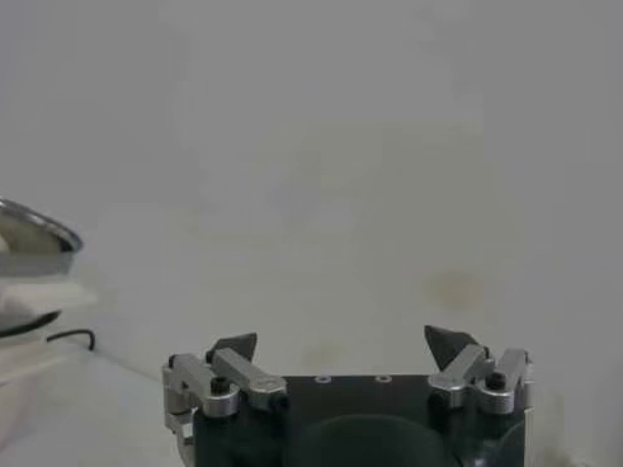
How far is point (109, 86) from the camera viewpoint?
699mm

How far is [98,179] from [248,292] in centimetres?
31.7

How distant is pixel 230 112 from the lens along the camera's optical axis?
2.197 ft

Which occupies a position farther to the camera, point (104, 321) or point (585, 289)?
point (104, 321)

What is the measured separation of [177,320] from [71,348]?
0.572 ft

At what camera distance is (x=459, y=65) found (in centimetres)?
61.1

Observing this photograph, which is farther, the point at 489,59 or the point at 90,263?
the point at 90,263

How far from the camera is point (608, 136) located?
590 millimetres

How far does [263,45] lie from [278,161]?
0.592 feet

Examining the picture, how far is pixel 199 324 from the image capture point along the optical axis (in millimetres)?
676

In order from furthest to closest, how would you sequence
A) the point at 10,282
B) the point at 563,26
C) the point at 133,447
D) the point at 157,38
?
the point at 157,38, the point at 563,26, the point at 133,447, the point at 10,282

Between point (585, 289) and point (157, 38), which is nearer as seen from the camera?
point (585, 289)

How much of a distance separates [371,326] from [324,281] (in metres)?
0.101

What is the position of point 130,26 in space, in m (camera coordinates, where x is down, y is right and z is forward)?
(-0.336, -0.294, 0.689)

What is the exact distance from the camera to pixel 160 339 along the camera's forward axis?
68.4 cm

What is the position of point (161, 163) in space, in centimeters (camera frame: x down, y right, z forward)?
(-11.3, -24.1, 68.4)

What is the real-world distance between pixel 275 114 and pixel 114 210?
31.3cm

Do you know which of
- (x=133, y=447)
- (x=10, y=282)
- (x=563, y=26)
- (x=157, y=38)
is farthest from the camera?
(x=157, y=38)

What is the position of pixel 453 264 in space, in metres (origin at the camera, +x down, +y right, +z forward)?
(0.047, 0.215, 0.626)

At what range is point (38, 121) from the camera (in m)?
0.733

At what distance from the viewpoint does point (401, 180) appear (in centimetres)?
62.9

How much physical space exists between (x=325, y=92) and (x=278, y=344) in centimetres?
39.8

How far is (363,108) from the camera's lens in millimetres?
631
